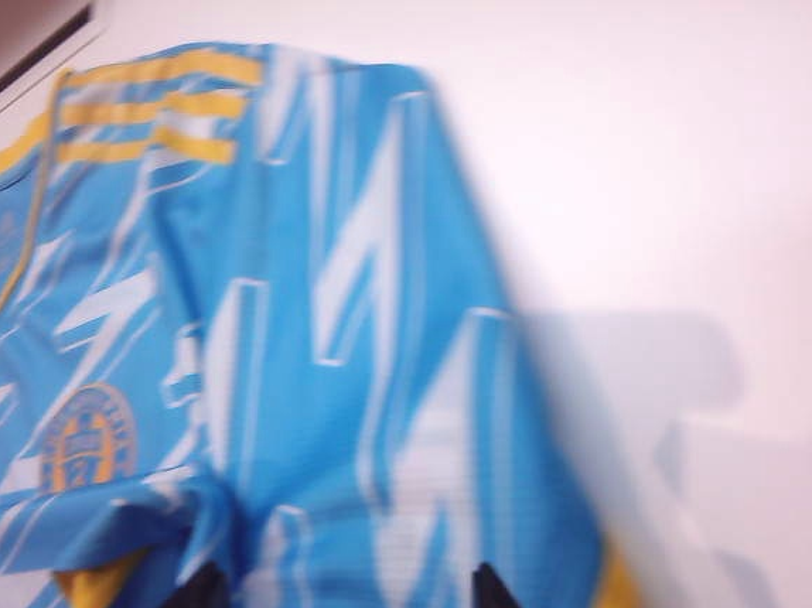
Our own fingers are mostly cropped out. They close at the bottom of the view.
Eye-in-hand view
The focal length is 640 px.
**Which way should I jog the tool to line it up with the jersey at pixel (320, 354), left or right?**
Left.

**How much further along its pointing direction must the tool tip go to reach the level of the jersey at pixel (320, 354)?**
Approx. 13.2 centimeters.

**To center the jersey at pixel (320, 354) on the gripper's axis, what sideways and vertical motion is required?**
Left: 2.7 centimeters, then down: 4.5 centimeters.

